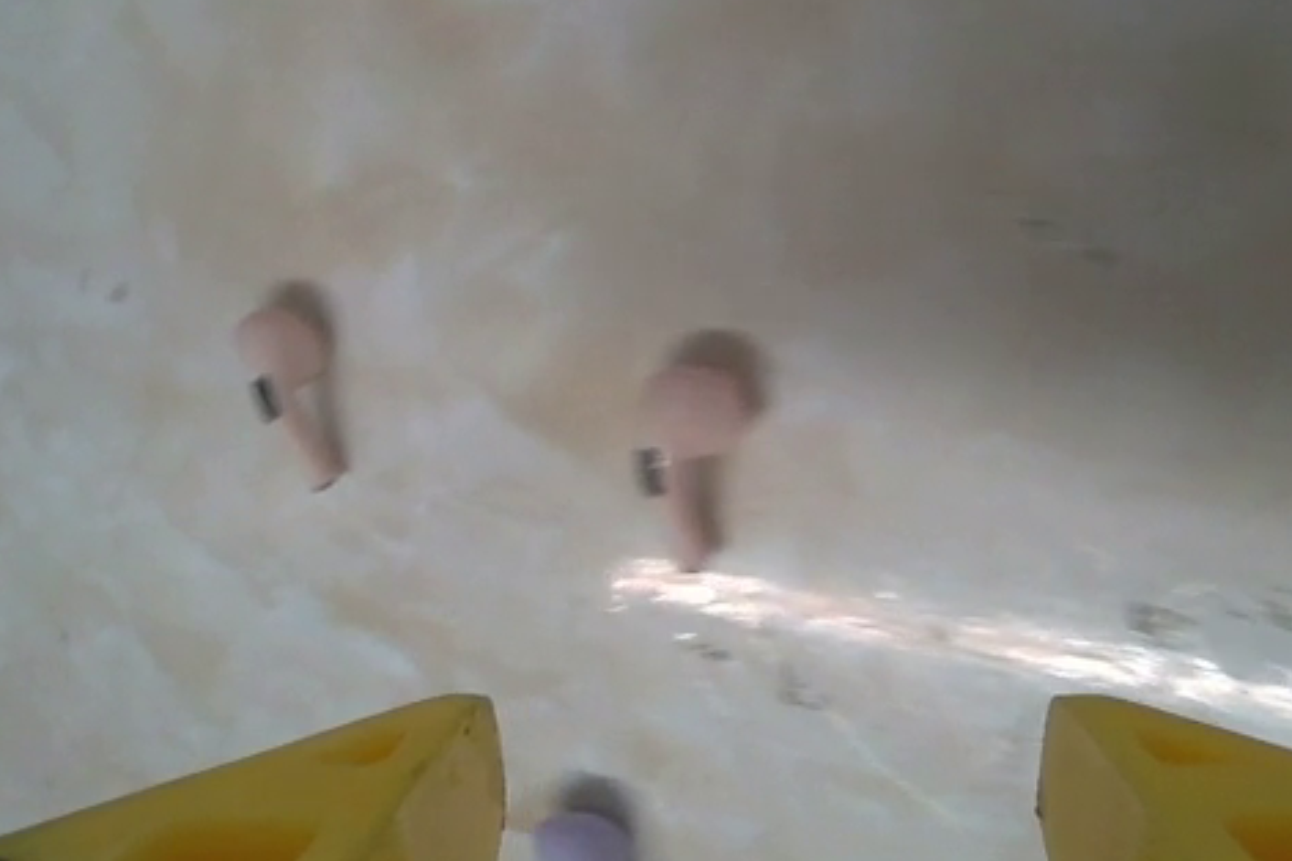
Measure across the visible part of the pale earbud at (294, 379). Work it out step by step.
Real span ≈ 3.3 cm
Endpoints: (270, 305), (330, 485)
Span in pixels = sqrt((330 - 270)^2 + (485 - 305)^2) = 190 px
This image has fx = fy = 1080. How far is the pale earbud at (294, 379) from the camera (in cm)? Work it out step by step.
Distance = focal length * real span / span in pixels = 1080 * 3.3 / 190 = 18.8 cm
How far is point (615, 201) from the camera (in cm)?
16.7
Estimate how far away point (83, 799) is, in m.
0.239
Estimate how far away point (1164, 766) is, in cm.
7.6
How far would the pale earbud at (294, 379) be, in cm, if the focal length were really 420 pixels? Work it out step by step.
Distance = focal length * real span / span in pixels = 420 * 3.3 / 190 = 7.3 cm
